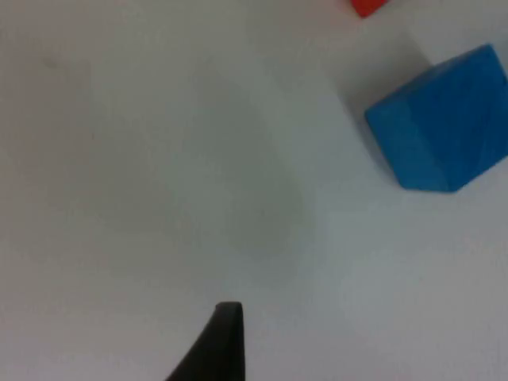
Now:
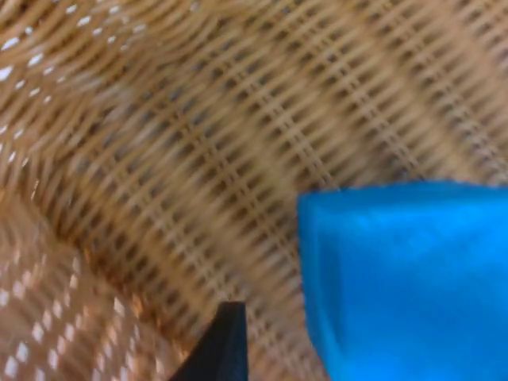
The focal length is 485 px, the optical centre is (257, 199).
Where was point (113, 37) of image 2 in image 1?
out of view
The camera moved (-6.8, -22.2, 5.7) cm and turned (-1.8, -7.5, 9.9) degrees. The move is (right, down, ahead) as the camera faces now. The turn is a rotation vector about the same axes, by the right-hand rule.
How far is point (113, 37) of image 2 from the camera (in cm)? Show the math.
In image 1: out of view, so can't triangulate
Depth ≈ 15.1 cm
